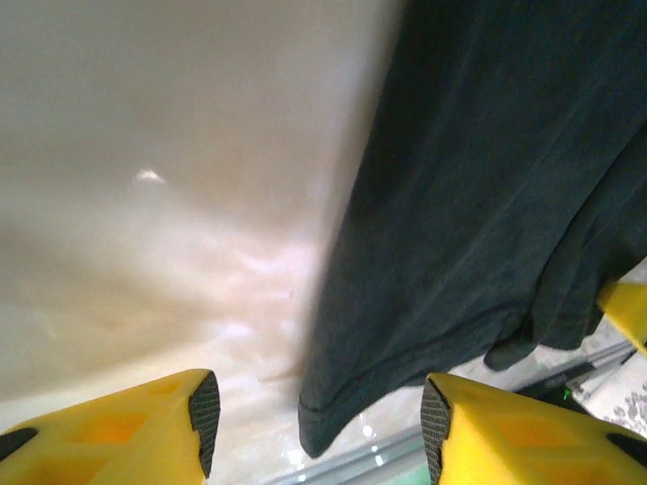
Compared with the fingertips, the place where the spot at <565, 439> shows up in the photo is lower.
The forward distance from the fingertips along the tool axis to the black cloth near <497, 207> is 5 cm.
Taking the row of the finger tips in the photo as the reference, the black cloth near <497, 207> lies above it.
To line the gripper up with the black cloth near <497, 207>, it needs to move 5 cm right.
